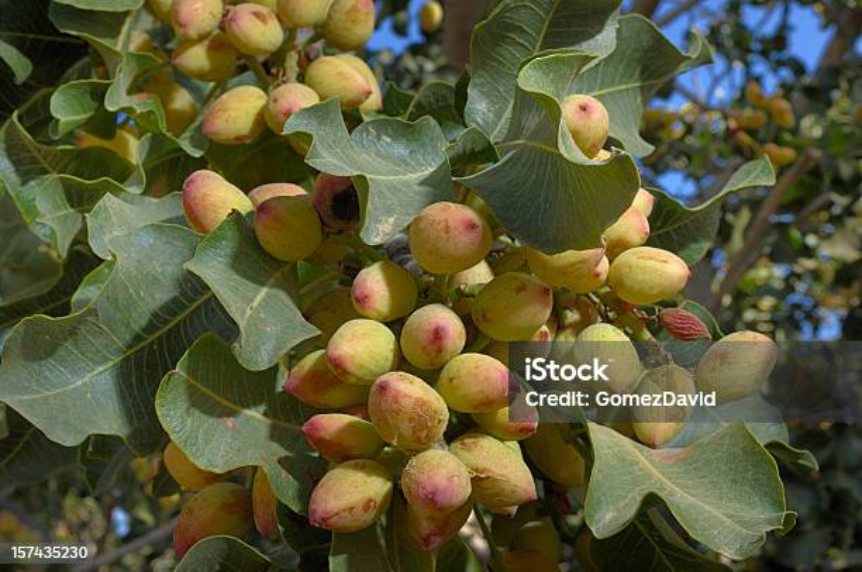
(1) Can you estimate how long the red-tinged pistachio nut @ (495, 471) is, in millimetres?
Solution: 21 millimetres
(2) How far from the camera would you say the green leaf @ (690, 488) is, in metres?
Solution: 0.352 metres
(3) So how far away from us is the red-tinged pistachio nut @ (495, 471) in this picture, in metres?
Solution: 0.354 metres
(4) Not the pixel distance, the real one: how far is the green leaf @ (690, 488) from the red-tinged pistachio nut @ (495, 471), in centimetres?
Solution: 4.5 centimetres
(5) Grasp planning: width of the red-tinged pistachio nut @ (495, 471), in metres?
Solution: 0.014 metres
